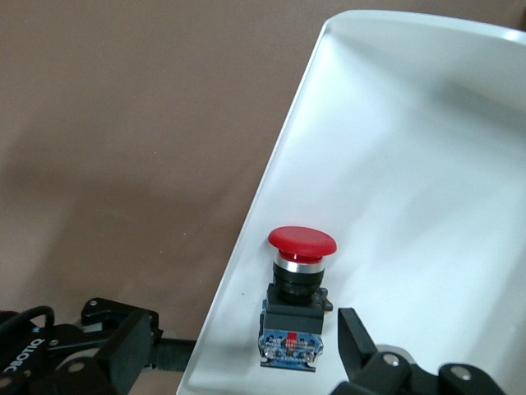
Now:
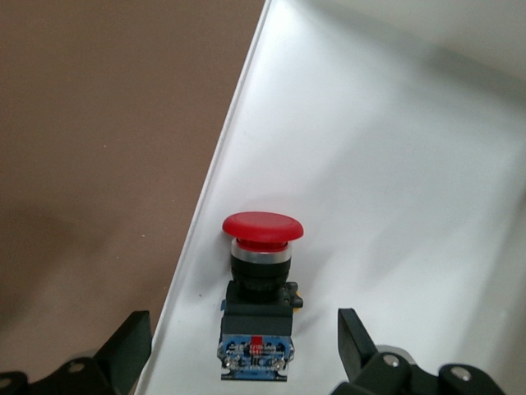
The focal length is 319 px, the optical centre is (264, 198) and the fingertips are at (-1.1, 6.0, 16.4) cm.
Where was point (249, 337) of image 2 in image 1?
[285, 333]
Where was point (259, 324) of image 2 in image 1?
[294, 323]
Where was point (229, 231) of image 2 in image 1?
[274, 243]
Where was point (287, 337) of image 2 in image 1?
[317, 335]
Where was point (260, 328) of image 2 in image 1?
[295, 326]
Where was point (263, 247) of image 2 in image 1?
[301, 259]
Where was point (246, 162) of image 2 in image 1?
[290, 183]
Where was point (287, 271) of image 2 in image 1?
[320, 280]
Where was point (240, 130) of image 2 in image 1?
[285, 156]
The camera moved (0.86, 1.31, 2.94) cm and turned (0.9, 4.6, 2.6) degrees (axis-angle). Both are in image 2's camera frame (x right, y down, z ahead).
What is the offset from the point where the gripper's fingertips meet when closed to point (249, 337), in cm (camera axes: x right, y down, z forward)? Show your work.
Same point in image 1: (285, 333)
Lens distortion: small
Corrected for the turn = (285, 333) rotated by (-0.9, -4.6, -2.6) degrees = (266, 338)
Parallax in x = 266 - 249 = 17 px
Pixels from centre = 266 - 264 = 2 px
Depth = (focal length · move right - pixels from centre · move ahead) / parallax = (319 · 0.86 - 2 · 2.94) / 17 = (274.34 - 5.88) / 17 = 268.46 / 17 = 15.8 cm
Right of the camera = (x - centre x) · depth / focal length = (249 - 264) · 15.8 / 319 = -0.7 cm
Down from the camera = (y - centre y) · depth / focal length = (337 - 198) · 15.8 / 319 = 6.9 cm
Offset = (right, down, depth) - fingertips = (-0.7, 6.9, 15.8) - (-1.1, 6.0, 16.4) = (0.4, 0.9, -0.6) cm
Between the fingers? yes
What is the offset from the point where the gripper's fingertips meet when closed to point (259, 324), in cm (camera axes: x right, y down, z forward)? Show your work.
Same point in image 1: (294, 323)
Lens distortion: small
Corrected for the turn = (294, 323) rotated by (-0.9, -4.6, -2.6) degrees = (274, 327)
Parallax in x = 274 - 259 = 15 px
Pixels from centre = 274 - 264 = 10 px
Depth = (focal length · move right - pixels from centre · move ahead) / parallax = (319 · 0.86 - 10 · 2.94) / 15 = (274.34 - 29.4) / 15 = 244.94 / 15 = 16.3 cm
Right of the camera = (x - centre x) · depth / focal length = (259 - 264) · 16.3 / 319 = -0.3 cm
Down from the camera = (y - centre y) · depth / focal length = (324 - 198) · 16.3 / 319 = 6.4 cm
Offset = (right, down, depth) - fingertips = (-0.3, 6.4, 16.3) - (-1.1, 6.0, 16.4) = (0.8, 0.4, -0.1) cm
Between the fingers? yes
